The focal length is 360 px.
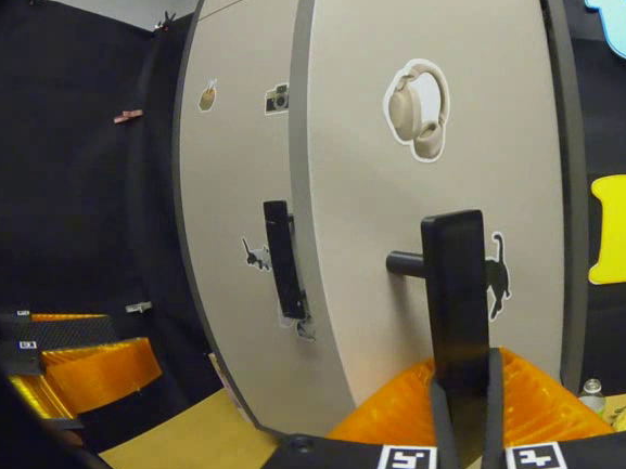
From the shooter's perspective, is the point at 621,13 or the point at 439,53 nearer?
the point at 439,53

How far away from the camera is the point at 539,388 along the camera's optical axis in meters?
0.087

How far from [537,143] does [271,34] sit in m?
0.176

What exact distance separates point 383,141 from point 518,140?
60 millimetres

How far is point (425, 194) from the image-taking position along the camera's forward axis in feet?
0.386

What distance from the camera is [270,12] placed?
0.618 ft

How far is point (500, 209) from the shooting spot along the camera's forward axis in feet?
0.396

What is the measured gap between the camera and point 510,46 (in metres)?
0.111

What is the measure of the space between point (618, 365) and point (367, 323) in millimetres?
425

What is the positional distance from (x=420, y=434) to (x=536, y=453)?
35mm

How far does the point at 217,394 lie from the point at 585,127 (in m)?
0.585

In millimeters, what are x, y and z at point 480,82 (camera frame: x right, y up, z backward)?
(63, 70, -115)

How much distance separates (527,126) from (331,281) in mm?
106

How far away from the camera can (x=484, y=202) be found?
120 millimetres

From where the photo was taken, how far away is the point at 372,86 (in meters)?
0.108

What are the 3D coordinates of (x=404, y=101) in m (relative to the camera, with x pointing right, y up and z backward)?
(0.030, 0.053, -0.112)

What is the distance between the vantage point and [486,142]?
0.389 ft

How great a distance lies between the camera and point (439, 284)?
0.098 meters

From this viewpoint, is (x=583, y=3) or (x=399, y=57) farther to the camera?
(x=583, y=3)

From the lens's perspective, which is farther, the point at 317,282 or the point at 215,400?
the point at 215,400

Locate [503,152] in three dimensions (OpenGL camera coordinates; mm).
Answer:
(75, 38, -119)
